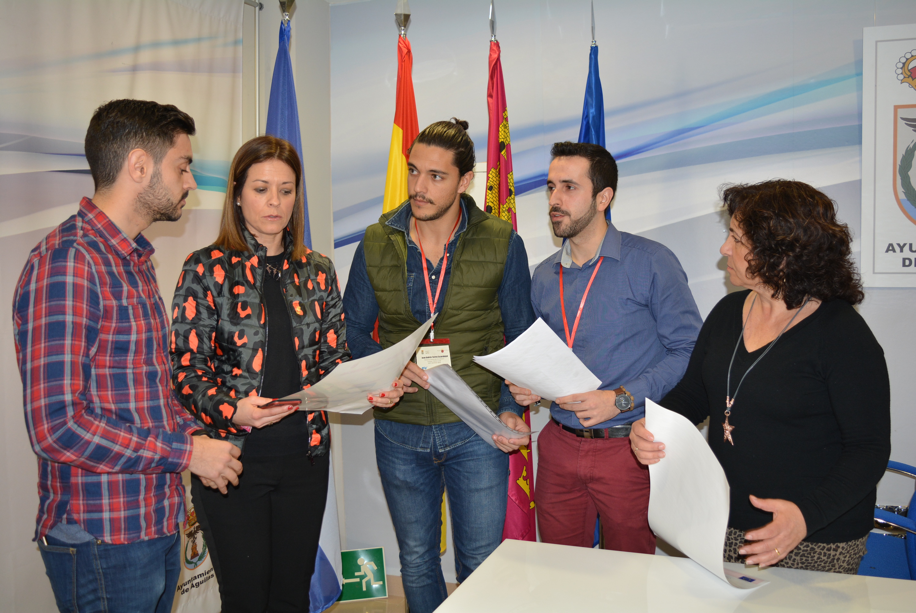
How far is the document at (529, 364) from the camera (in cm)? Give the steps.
Edge pixels: (474, 356), (601, 382)
Actual span ≈ 29.4 cm
Span in pixels = sqrt((601 - 474)^2 + (382 - 356)^2) = 130 px
Focal length ≈ 910 px
Distance from the camera = focal length * actual span / span in pixels = 910 * 29.4 / 130 = 205.8 cm
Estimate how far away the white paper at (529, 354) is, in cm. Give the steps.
Edge pixels: (473, 357), (601, 383)
Actual span ≈ 29.5 cm
Span in pixels = sqrt((601 - 473)^2 + (383 - 357)^2) = 131 px
Distance from the camera = focal length * actual span / span in pixels = 910 * 29.5 / 131 = 204.9 cm
